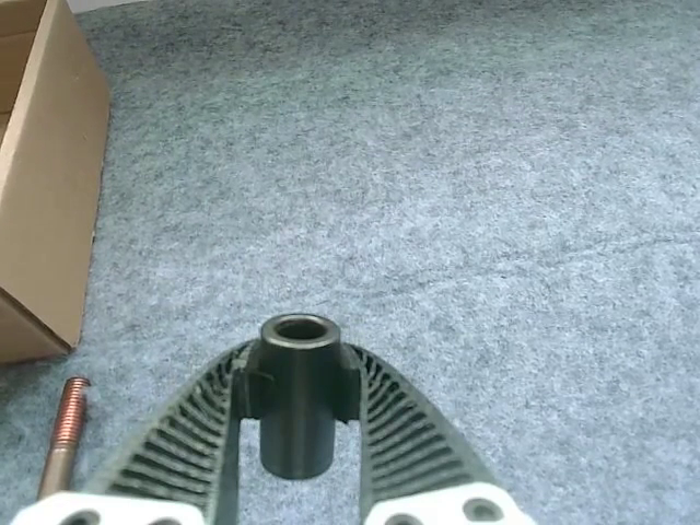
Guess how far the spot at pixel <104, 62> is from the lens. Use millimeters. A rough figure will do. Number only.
342
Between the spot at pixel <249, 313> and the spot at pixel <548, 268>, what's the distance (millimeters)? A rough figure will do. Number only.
136
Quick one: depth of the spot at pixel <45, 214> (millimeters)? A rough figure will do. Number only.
208
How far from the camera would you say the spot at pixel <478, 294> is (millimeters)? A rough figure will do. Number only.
221
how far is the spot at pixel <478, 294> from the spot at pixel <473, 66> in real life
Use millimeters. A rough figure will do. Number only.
166
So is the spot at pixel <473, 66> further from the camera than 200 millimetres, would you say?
Yes.
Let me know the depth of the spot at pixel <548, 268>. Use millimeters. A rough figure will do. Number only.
226
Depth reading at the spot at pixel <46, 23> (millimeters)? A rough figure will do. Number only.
242
